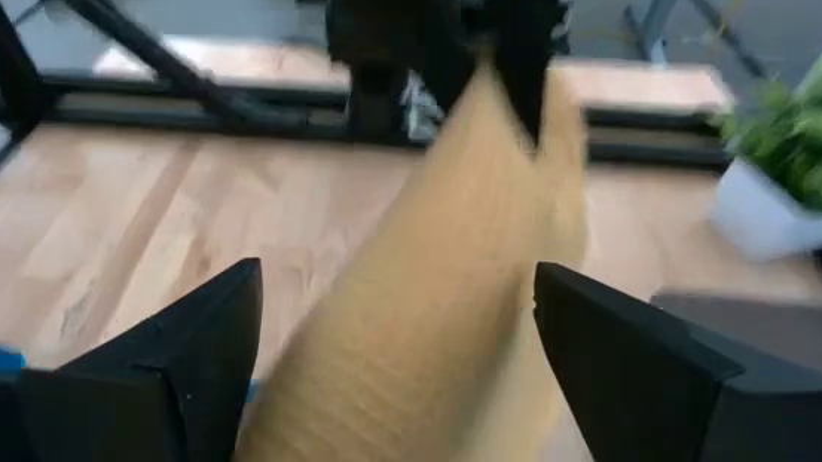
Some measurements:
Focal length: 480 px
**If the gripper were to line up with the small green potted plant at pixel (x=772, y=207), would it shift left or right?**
right

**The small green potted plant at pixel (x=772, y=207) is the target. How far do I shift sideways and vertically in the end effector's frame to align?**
right by 28.8 centimetres / down by 7.1 centimetres

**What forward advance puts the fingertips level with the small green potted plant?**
22.1 centimetres

